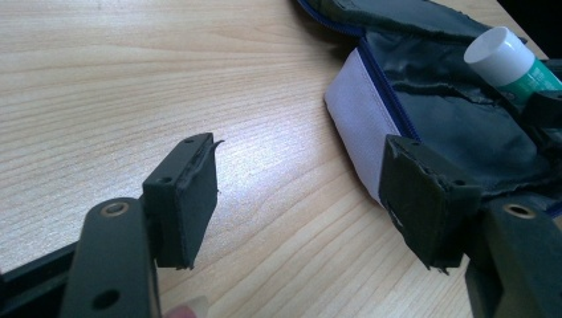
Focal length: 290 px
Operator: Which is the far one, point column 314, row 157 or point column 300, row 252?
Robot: It would be point column 314, row 157.
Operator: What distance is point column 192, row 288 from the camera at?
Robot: Depth: 115 mm.
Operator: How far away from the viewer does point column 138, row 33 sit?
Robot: I'd estimate 157 mm.
